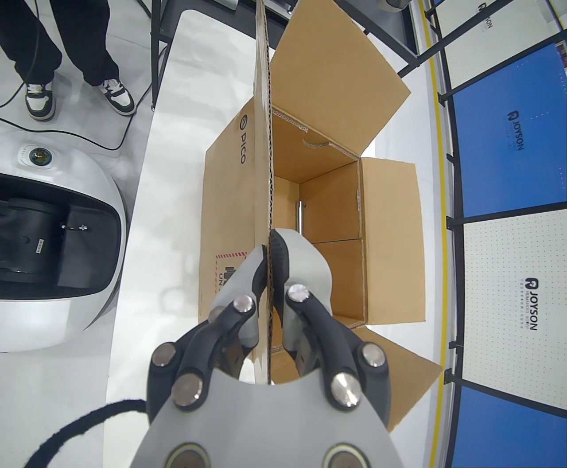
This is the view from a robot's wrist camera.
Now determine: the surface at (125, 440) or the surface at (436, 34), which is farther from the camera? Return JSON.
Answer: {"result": "surface at (436, 34)"}
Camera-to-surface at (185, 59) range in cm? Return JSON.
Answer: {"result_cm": 41.3}
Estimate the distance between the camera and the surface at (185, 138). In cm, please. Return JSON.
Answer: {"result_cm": 40.6}
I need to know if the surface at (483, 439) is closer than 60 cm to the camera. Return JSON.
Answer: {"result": false}
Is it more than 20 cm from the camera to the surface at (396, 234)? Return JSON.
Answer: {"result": true}
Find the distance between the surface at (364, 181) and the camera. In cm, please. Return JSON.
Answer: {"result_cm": 36.2}
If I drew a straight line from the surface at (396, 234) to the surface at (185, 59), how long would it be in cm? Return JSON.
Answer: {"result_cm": 53.4}
